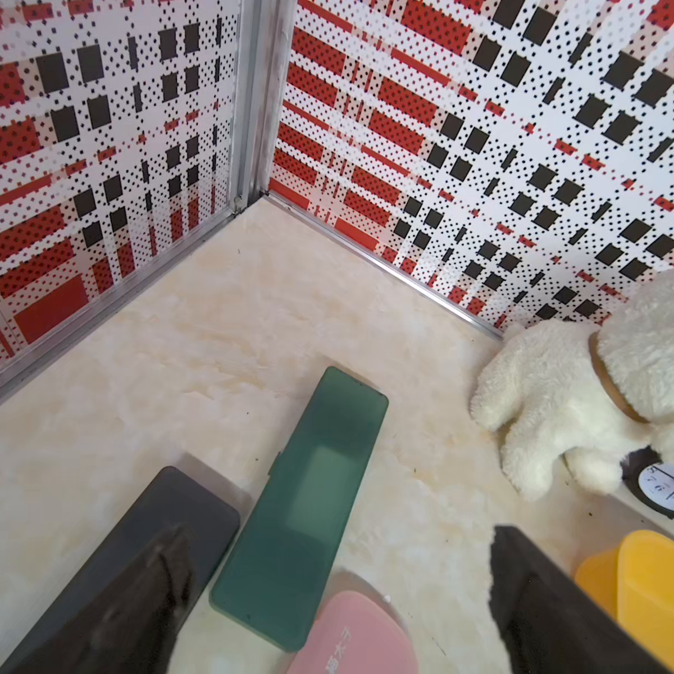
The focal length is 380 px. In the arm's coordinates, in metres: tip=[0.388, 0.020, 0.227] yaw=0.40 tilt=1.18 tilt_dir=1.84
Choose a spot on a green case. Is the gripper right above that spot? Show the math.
Green case: at (273, 577)
Going straight down, the gripper lands at: (244, 619)
Offset right in the image ~ 0.016 m
Offset up in the image ~ 0.023 m
Image right, in the arm's axes = (cos(yaw), sin(yaw)) = (cos(0.40), sin(0.40)) = (0.921, 0.389)
Image up, in the arm's axes = (-sin(yaw), cos(yaw)) = (-0.389, 0.921)
Move = offset right * image right + offset up * image up = 0.016 * (0.921, 0.389) + 0.023 * (-0.389, 0.921) = (0.006, 0.027) m
New position = tip + move = (0.388, 0.020) + (0.006, 0.027) = (0.394, 0.047) m
Length of the move = sqrt(0.006**2 + 0.027**2) = 0.028 m
Lined up (within 0.02 m)? 0.028 >= 0.02, so no
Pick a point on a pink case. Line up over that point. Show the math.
Pink case: at (356, 642)
Going straight down, the gripper lands at: (244, 619)
Offset right in the image ~ 0.078 m
Offset up in the image ~ -0.009 m
Image right, in the arm's axes = (cos(yaw), sin(yaw)) = (cos(0.40), sin(0.40)) = (0.921, 0.389)
Image up, in the arm's axes = (-sin(yaw), cos(yaw)) = (-0.389, 0.921)
Move = offset right * image right + offset up * image up = 0.078 * (0.921, 0.389) + (-0.009) * (-0.389, 0.921) = (0.075, 0.022) m
New position = tip + move = (0.388, 0.020) + (0.075, 0.022) = (0.463, 0.042) m
Length of the move = sqrt(0.075**2 + 0.022**2) = 0.078 m
Lined up already (within 0.02 m)? 0.078 >= 0.02, so no
